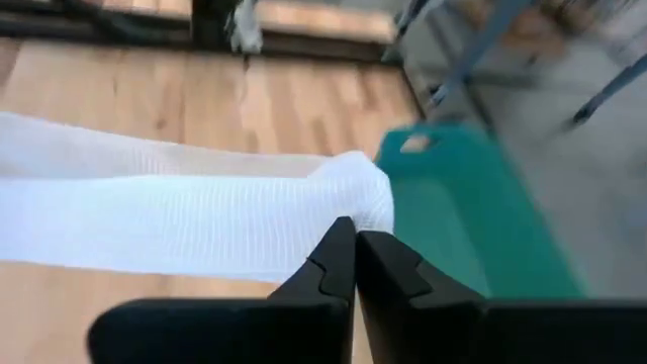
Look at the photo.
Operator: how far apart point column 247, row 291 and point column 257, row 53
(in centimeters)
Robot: 40.0 centimeters
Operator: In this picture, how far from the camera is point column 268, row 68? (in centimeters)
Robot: 57.6 centimeters
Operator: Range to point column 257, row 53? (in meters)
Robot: 0.570 meters
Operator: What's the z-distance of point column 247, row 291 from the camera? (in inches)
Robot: 14.8 inches
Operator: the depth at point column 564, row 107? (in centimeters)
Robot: 216.2 centimeters
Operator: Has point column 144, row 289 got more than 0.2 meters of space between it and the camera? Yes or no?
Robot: yes
